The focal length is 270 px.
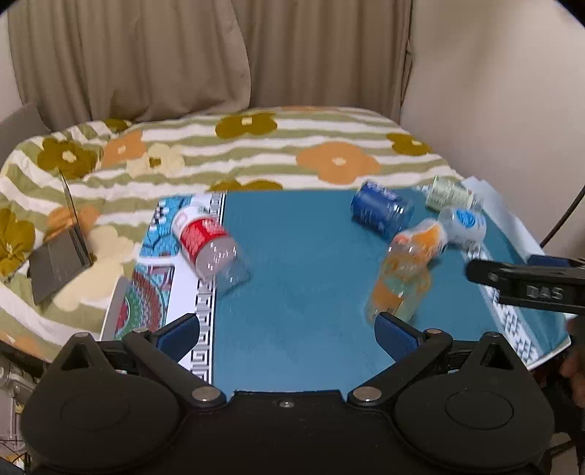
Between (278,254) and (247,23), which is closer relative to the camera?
(278,254)

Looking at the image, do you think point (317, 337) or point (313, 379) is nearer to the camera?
point (313, 379)

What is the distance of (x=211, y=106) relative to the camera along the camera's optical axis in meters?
1.238

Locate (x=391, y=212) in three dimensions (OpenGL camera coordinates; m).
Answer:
(0.152, 0.059, -0.376)

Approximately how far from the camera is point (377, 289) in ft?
0.926

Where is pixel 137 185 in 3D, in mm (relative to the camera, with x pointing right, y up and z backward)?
(-511, 231, -811)

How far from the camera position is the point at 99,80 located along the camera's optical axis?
3.173ft

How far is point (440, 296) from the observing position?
34.1cm

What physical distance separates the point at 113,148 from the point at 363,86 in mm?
1376

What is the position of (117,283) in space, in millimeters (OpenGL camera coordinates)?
(-216, -39, -298)

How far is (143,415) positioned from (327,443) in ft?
0.134

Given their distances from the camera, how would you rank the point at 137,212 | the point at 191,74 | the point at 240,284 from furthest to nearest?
the point at 191,74, the point at 137,212, the point at 240,284

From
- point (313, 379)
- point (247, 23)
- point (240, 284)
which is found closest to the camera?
point (313, 379)

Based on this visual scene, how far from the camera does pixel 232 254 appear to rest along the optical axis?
32.9 centimetres

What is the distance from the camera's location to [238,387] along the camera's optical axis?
0.866 ft

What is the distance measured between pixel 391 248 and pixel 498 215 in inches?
12.34

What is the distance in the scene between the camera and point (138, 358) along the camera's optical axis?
0.075 metres

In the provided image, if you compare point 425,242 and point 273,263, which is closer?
point 425,242

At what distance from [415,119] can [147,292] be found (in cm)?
149.9

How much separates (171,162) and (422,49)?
4.359 ft

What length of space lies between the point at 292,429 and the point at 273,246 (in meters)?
0.353

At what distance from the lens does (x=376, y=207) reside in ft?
1.273

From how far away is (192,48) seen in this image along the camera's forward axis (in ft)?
3.198
